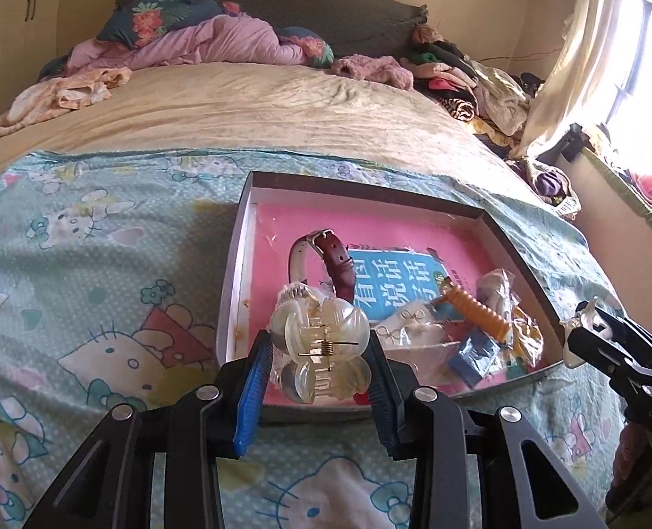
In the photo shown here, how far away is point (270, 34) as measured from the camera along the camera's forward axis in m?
1.041

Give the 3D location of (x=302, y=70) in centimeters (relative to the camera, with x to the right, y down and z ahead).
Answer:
(-9.3, -85.3, 107.4)

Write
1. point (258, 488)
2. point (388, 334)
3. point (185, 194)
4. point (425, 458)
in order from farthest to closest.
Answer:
point (185, 194), point (388, 334), point (258, 488), point (425, 458)

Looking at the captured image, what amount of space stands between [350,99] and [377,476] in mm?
892

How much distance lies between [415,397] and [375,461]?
111 millimetres

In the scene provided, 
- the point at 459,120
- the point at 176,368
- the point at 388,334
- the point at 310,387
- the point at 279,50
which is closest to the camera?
the point at 310,387

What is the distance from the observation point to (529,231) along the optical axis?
44.1cm

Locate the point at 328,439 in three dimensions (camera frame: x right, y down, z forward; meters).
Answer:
(0.003, 0.103, 0.149)

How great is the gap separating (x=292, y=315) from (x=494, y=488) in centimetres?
9.1

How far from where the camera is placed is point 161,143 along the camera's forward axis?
36.2cm

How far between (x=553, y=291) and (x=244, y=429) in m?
0.406

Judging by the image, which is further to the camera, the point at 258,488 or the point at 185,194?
the point at 185,194

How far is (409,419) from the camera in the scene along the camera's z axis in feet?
0.227

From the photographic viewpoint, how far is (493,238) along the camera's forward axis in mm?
327

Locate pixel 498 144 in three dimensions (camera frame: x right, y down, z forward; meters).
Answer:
(1.053, -0.726, 1.433)

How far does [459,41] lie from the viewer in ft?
5.173

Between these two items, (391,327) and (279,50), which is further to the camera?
(279,50)

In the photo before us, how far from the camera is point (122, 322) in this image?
168 millimetres

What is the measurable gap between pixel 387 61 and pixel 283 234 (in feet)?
4.932

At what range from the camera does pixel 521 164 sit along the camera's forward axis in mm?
1332

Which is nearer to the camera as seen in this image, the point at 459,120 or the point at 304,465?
the point at 304,465

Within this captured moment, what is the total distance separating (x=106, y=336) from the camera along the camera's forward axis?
0.512 feet

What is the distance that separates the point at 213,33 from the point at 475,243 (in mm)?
1360
